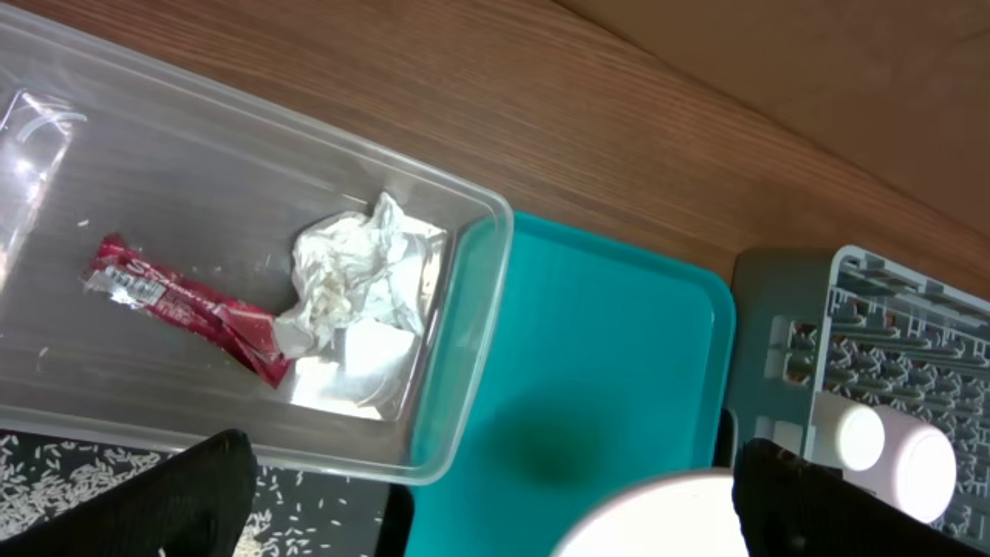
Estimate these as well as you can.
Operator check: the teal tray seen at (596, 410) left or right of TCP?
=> right
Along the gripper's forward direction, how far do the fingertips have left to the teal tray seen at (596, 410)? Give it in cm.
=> about 29.2 cm
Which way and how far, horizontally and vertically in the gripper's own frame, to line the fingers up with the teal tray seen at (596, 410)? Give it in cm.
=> right 9.1 cm, down 24.0 cm
